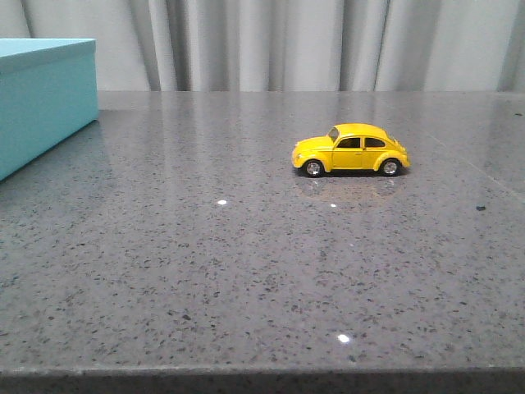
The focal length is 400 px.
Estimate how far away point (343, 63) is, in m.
0.774
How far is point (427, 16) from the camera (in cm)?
74.5
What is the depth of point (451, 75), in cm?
77.9
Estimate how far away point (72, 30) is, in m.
0.729
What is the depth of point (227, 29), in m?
0.808
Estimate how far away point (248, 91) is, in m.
0.752
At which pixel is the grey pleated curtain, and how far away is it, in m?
(143, 46), 0.789 m
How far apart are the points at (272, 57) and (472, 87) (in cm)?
38.7
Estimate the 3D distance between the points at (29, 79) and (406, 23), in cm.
61.1
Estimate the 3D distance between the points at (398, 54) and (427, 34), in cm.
9.0
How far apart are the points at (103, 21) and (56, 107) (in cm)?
34.3
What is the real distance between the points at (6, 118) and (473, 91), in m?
0.761
